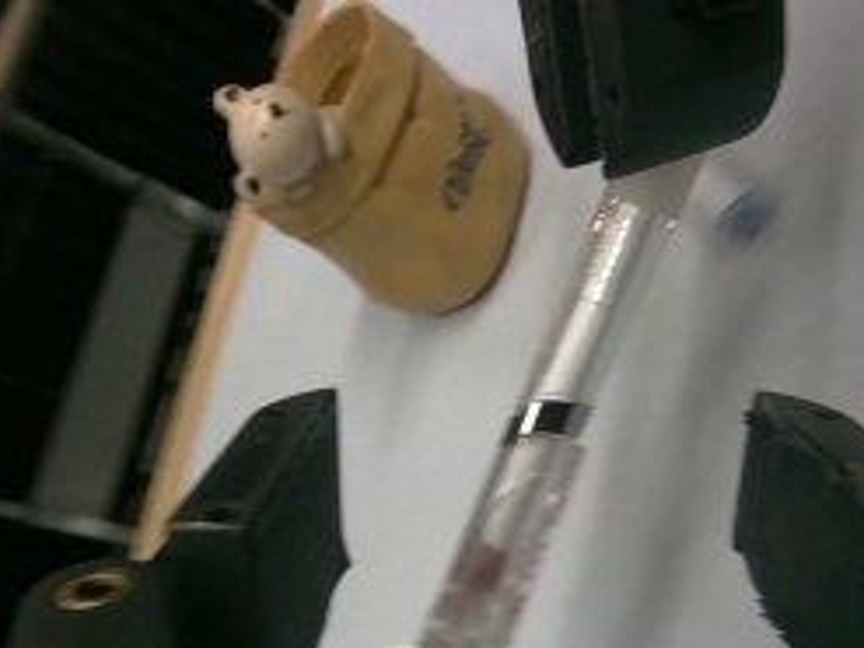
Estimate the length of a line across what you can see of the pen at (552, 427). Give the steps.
Actual span ≈ 1.0 cm
Opposite edges: (516, 413), (578, 438)
Span in the image = sqrt((578 - 516)^2 + (438 - 413)^2) = 67 px
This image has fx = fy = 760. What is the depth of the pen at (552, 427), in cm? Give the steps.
Distance from the camera = focal length * actual span / span in the image = 760 * 1.0 / 67 = 11.3 cm
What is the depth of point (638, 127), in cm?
9.1
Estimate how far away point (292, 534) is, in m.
0.084
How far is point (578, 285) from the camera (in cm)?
11.1
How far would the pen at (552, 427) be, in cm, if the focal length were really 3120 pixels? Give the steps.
Distance from the camera = focal length * actual span / span in the image = 3120 * 1.0 / 67 = 46.6 cm
